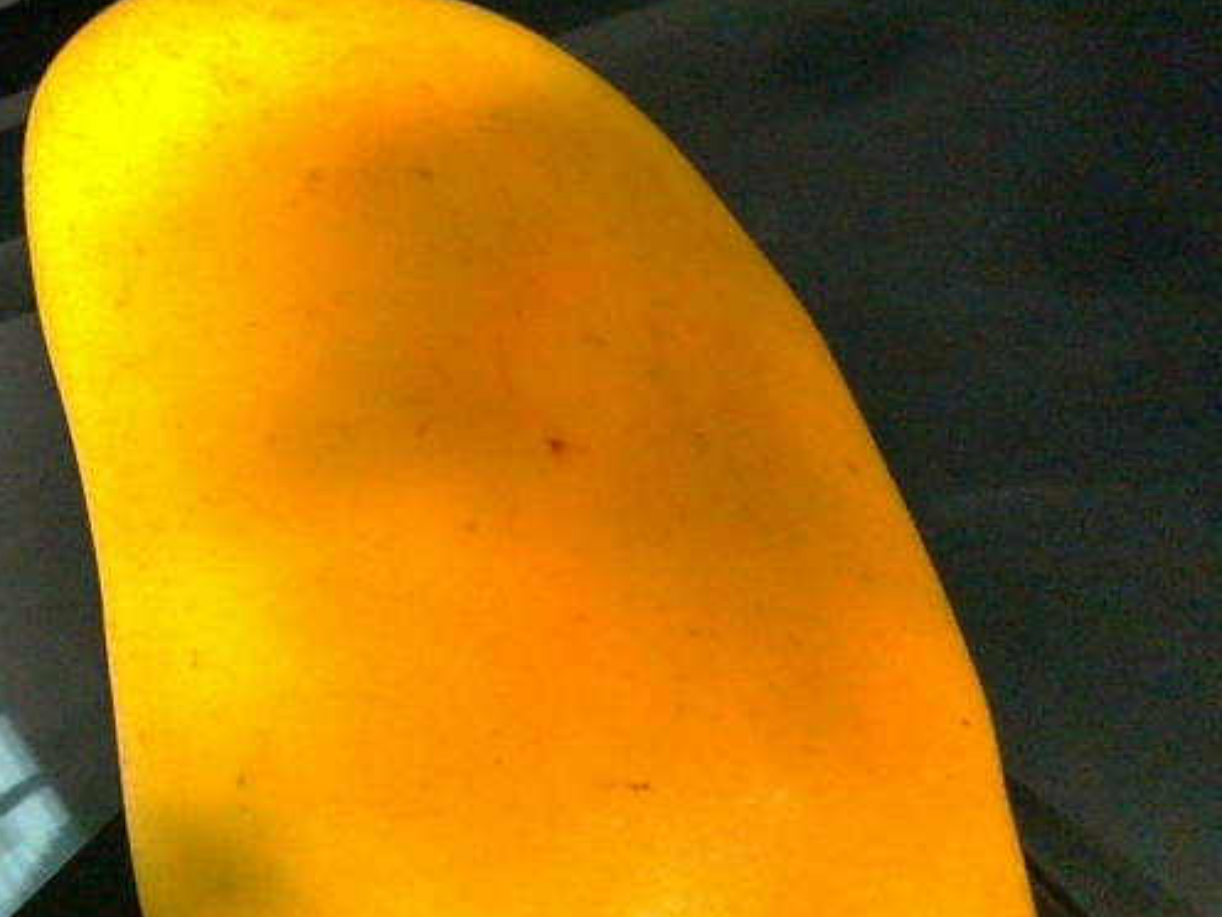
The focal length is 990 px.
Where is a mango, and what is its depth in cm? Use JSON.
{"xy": [498, 587], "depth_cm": 6.2}
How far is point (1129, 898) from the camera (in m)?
0.070
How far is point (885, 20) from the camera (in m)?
0.452
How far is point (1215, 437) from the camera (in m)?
0.346
